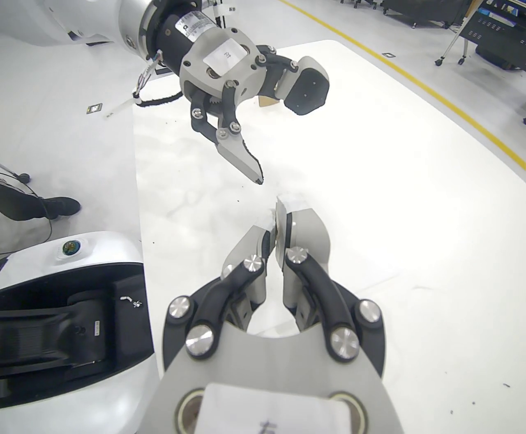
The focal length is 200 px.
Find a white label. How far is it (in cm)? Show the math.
Position in the image: (229, 53)
Edges: (217, 47), (233, 66)
Apparent size = sqrt((233 - 217)**2 + (66 - 47)**2) = 25 px
Physical size ~ 2.1 cm
Distance = focal length * physical size / apparent size = 200 * 2.1 / 25 = 16.8 cm
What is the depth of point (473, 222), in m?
0.27
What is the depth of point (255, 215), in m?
0.28
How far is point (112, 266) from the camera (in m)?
0.56
